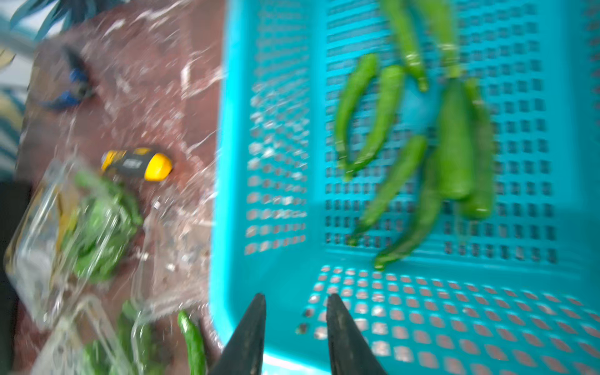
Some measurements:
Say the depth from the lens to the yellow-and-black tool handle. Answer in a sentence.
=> The photo places the yellow-and-black tool handle at a depth of 279 mm.
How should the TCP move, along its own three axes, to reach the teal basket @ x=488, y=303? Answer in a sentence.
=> The TCP reaches the teal basket @ x=488, y=303 after a tool-frame translation of 123 mm right, 35 mm down and 26 mm forward.
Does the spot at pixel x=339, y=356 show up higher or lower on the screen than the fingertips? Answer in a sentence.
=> In the image, the spot at pixel x=339, y=356 appears lower than the fingertips.
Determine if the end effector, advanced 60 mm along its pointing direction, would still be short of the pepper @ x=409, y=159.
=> yes
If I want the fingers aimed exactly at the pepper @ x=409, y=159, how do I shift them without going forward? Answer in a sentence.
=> The sideways and vertical offset from the gripper's axis to the pepper @ x=409, y=159 is 90 mm right and 30 mm up.
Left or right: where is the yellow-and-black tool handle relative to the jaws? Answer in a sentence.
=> In this image, the yellow-and-black tool handle sits on the gripper's left.
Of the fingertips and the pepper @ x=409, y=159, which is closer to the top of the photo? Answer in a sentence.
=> The pepper @ x=409, y=159 is nearer the top of the photo than the fingertips.
